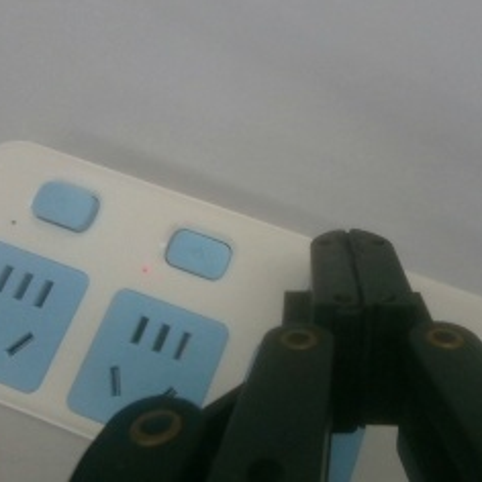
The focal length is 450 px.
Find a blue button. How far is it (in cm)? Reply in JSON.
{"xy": [197, 248], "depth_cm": 12.8}
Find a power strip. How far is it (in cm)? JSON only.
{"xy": [78, 299], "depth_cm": 12.3}
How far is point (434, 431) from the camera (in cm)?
6.2
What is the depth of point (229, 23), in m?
0.182
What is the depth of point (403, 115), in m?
0.174
